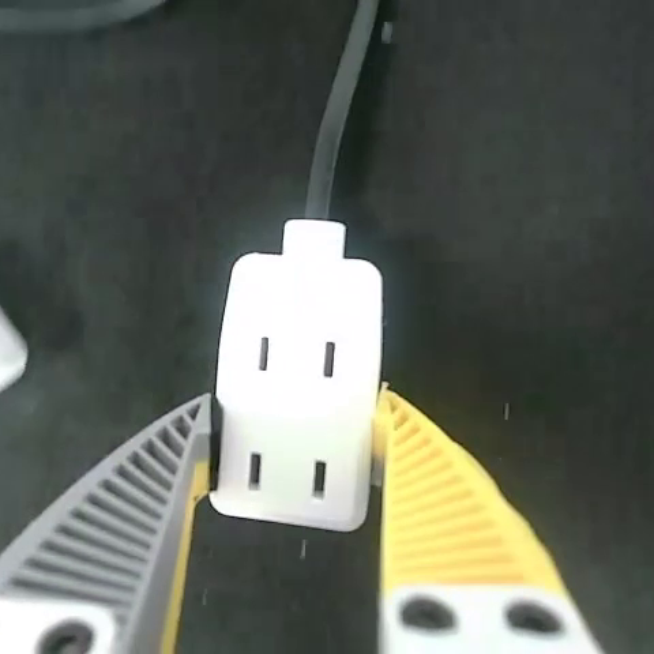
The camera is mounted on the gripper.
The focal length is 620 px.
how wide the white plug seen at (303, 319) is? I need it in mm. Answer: About 29 mm, judging by the image.
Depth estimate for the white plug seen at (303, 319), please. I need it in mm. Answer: It's 113 mm away.
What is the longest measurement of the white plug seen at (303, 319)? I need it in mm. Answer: 55 mm or so.
